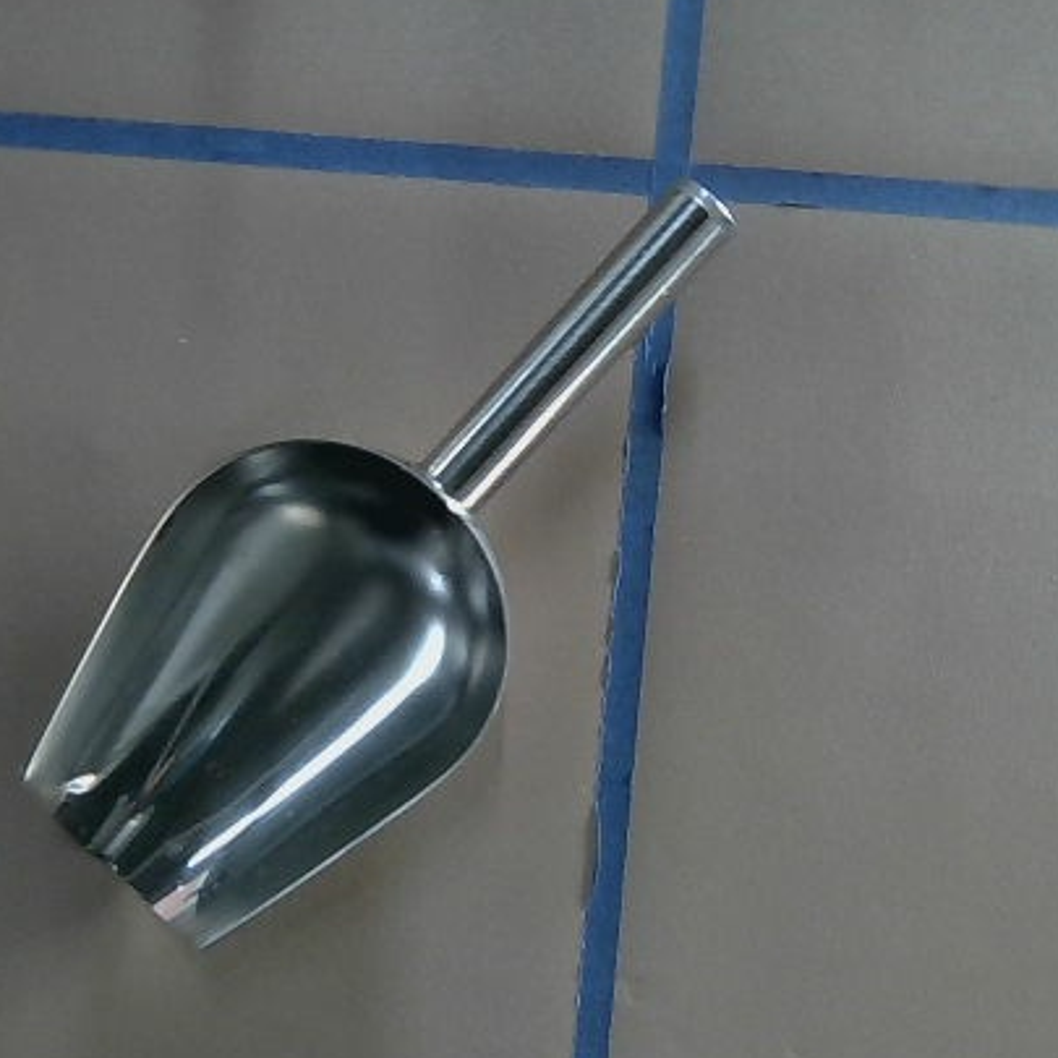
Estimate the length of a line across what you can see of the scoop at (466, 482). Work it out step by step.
True size ≈ 23.7 cm
Edges: (93, 855), (731, 218)
Apparent size = sqrt((731 - 93)^2 + (855 - 218)^2) = 902 px
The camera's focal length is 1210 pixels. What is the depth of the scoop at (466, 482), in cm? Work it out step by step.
Depth = focal length * true size / apparent size = 1210 * 23.7 / 902 = 31.8 cm
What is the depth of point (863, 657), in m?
0.338
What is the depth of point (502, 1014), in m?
0.342
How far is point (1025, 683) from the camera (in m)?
0.337
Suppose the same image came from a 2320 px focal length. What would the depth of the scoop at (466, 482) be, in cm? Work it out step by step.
Depth = focal length * true size / apparent size = 2320 * 23.7 / 902 = 61.0 cm
